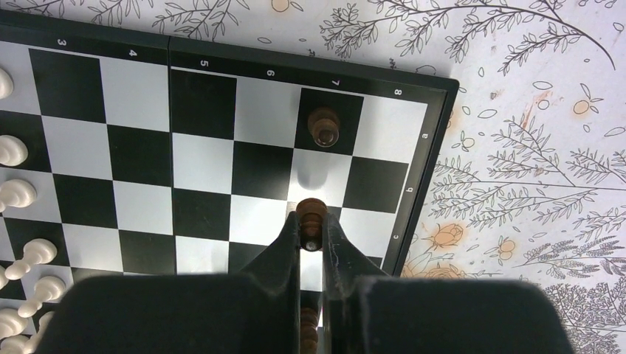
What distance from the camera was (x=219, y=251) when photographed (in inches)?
7.60

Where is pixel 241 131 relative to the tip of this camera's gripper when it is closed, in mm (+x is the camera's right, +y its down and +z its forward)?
(-38, -43, 15)

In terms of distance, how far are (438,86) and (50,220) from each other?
0.739 ft

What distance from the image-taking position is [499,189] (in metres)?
0.200

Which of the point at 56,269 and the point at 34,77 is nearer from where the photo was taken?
the point at 34,77

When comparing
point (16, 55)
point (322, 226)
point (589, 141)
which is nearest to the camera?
point (322, 226)

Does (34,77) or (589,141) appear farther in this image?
(589,141)

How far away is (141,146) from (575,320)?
13.06 inches

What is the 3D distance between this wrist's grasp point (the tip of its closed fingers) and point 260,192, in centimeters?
4.3

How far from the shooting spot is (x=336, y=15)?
0.158m

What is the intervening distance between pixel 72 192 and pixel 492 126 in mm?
240

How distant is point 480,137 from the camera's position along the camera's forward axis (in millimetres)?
185

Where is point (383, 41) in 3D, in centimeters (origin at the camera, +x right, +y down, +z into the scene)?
(3.5, -7.2, 16.4)

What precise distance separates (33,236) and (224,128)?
134 millimetres

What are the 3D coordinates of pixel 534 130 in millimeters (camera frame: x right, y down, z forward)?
(128, -29, 185)

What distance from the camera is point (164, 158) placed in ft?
0.553

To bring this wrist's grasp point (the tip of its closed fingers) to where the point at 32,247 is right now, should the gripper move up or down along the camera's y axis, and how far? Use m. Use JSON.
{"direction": "down", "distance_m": 0.020}

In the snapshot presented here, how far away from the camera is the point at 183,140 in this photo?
0.541 feet

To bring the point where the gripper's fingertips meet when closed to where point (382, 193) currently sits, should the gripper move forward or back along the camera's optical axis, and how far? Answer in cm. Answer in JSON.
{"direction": "forward", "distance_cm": 3.1}

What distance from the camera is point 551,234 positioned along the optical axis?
0.704 feet

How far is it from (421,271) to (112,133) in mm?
209

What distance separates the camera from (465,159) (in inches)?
7.52

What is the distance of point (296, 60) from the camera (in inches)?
5.98

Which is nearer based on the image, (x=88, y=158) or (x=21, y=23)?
(x=21, y=23)

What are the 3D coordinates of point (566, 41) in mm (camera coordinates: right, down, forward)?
(131, -73, 166)

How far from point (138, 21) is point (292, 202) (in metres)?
0.121

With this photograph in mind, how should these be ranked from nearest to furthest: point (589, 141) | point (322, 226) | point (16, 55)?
point (322, 226) < point (16, 55) < point (589, 141)
